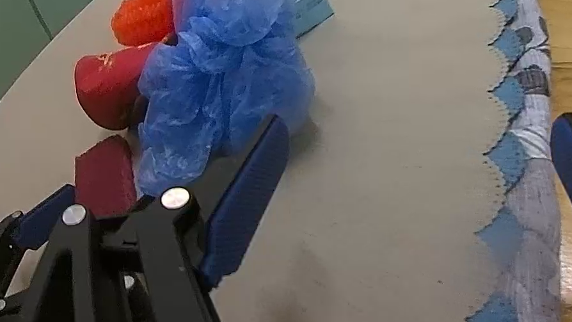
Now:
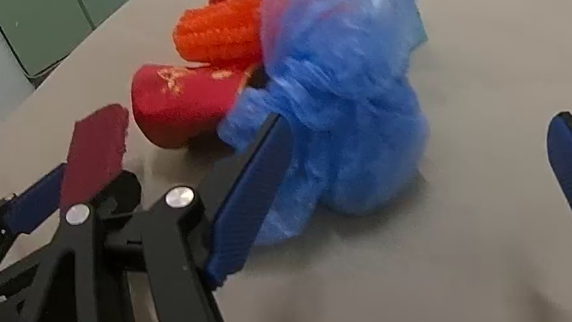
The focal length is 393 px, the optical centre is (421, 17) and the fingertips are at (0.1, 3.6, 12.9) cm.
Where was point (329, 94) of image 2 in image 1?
[221, 44]
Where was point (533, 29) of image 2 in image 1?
out of view
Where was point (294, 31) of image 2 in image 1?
out of view
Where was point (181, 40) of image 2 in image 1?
[116, 25]
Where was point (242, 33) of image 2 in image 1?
[158, 7]
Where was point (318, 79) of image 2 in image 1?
[211, 30]
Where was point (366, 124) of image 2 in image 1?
[252, 70]
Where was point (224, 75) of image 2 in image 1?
[147, 45]
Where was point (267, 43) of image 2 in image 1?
[176, 9]
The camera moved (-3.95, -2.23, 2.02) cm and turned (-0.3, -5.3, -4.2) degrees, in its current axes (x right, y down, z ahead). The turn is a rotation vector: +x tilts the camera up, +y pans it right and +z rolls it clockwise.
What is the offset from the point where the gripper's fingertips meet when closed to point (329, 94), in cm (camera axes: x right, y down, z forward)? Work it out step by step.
Same point in image 1: (221, 44)
Lens distortion: too large to triangulate
Depth ≈ 13.8 cm
Right of the camera = (x - centre x) × depth / focal length = (329 - 421) × 13.8 / 393 = -3.2 cm
Down from the camera = (y - centre y) × depth / focal length = (94 - 17) × 13.8 / 393 = 2.7 cm
From the fingertips = (right, down, depth) - fingertips = (-3.2, 2.7, 13.8) - (0.1, 3.6, 12.9) = (-3.3, -0.9, 0.9) cm
Between the fingers? maybe
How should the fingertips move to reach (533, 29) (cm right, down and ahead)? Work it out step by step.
Same point in image 1: out of view, so can't triangulate
Depth ≈ 24.8 cm
Right of the camera ≈ 7.3 cm
Down from the camera ≈ 0.7 cm
From the fingertips = (right, down, depth) - fingertips = (7.3, 0.7, 24.8) - (0.1, 3.6, 12.9) = (7.2, -2.9, 11.9) cm
Between the fingers? no
